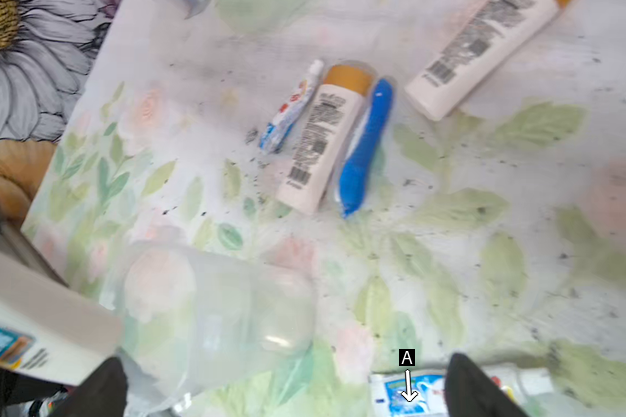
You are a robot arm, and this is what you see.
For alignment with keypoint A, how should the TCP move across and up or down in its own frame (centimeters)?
right: 7.9 and down: 14.0
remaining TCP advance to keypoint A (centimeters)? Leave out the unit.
8.3
